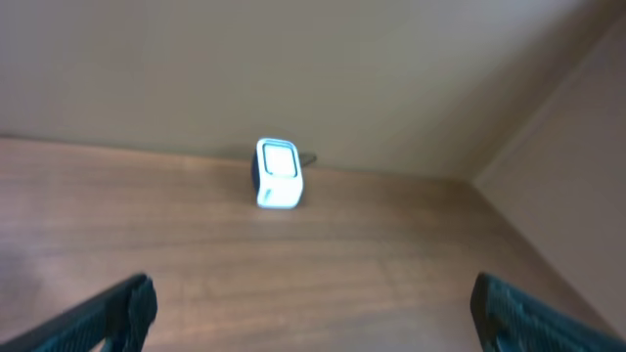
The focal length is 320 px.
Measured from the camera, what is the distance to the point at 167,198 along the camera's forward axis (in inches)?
21.98

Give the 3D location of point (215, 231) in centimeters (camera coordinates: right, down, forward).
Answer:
(-16.7, 9.3, 54.1)

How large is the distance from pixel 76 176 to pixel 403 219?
670mm

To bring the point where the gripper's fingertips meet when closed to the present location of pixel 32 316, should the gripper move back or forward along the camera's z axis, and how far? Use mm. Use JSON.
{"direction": "forward", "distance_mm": 263}

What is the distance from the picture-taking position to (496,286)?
0.269ft

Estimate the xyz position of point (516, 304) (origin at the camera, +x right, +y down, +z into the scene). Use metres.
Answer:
(0.047, 0.030, 0.073)

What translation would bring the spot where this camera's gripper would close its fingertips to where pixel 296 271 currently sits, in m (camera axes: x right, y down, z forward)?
(-0.027, 0.127, 0.445)

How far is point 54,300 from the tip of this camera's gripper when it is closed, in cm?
43.6

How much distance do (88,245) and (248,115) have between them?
362 mm

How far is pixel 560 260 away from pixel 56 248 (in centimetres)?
110.2

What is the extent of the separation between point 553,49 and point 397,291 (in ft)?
2.38

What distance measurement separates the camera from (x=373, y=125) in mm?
782

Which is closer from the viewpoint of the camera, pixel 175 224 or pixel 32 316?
pixel 32 316

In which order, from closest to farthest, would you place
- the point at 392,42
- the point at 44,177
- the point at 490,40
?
the point at 44,177
the point at 392,42
the point at 490,40

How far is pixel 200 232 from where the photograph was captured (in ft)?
1.73

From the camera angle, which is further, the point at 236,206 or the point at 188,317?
the point at 236,206

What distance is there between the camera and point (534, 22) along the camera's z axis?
2.351 ft

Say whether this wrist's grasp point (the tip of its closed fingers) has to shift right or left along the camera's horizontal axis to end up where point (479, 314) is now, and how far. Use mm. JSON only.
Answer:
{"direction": "right", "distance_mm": 48}

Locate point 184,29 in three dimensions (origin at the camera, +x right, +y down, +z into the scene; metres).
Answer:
(-0.211, -0.240, 0.514)

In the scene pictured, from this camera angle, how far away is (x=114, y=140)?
1.981 ft

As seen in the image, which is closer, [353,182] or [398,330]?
[398,330]

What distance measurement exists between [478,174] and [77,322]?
1.15 metres

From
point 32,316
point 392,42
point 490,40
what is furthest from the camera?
point 490,40

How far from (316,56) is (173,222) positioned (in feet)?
1.31

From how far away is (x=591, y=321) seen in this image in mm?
737

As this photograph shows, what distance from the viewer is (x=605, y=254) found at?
0.77 meters

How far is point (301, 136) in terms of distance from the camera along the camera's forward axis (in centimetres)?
73.8
